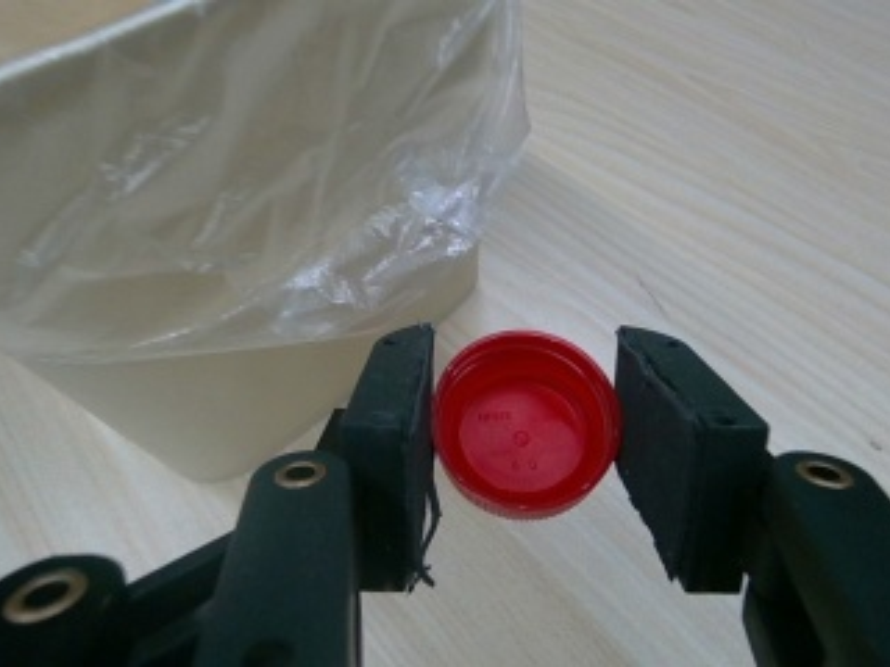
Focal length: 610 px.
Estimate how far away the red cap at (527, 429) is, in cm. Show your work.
Actual size ≈ 2.9 cm
Opposite edges: (527, 332), (527, 518)
Apparent size = 518 - 332 = 186 px
Distance from the camera = focal length * actual size / apparent size = 610 * 2.9 / 186 = 9.5 cm
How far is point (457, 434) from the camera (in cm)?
9.7
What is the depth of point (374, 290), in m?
0.15
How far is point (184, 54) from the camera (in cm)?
9.8
